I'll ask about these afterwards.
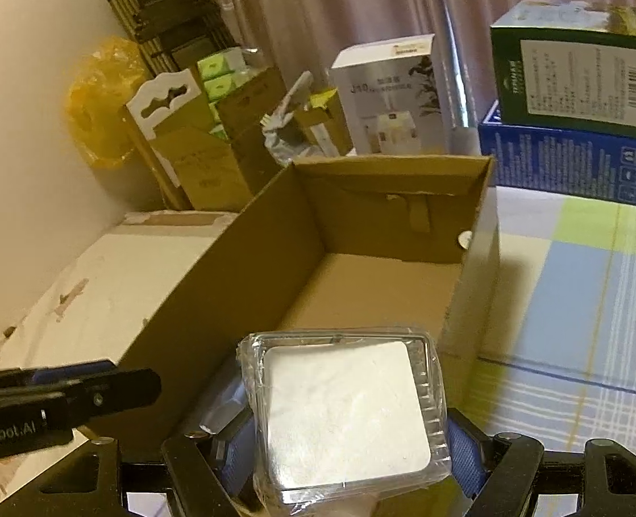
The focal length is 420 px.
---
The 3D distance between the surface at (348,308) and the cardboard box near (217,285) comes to 0.141 meters.
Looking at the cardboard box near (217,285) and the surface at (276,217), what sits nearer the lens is the cardboard box near (217,285).
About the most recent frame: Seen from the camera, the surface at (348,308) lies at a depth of 0.435 meters.
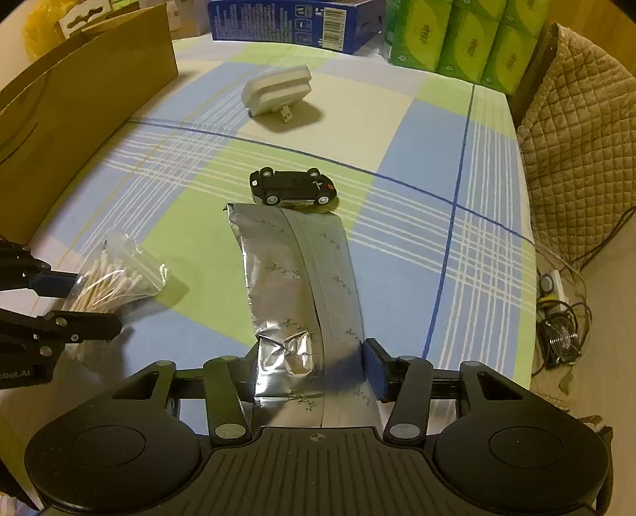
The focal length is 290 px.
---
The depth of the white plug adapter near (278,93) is 0.238 meters.
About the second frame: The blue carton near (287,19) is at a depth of 0.346 meters.
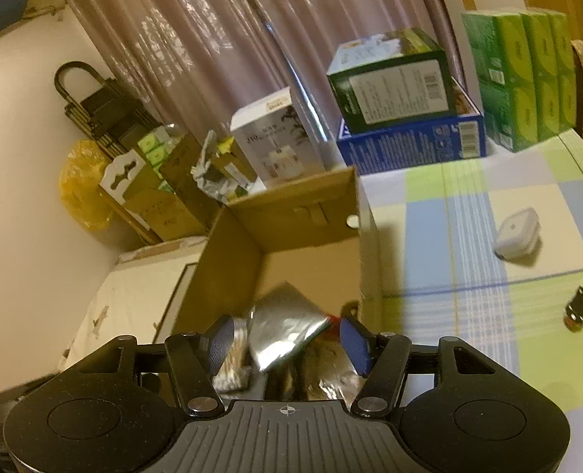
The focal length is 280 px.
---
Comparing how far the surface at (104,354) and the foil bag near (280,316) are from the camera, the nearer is the surface at (104,354).
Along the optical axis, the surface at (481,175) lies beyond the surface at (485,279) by 0.111 meters.
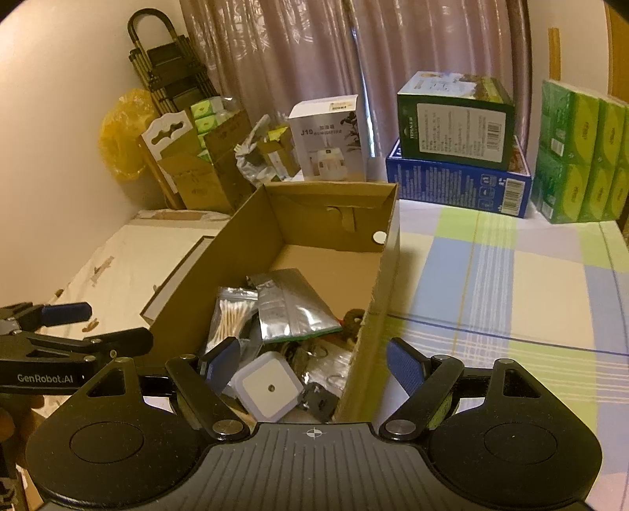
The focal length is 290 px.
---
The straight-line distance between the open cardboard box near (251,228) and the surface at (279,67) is 1.425 meters.
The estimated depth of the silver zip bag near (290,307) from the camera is 0.318 meters.
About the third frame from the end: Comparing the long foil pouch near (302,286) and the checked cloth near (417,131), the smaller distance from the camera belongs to the long foil pouch.
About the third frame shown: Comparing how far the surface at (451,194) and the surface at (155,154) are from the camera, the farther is the surface at (155,154).
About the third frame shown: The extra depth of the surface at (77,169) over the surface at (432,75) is 0.779 meters.
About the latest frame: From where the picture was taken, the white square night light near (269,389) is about 0.282 meters away.
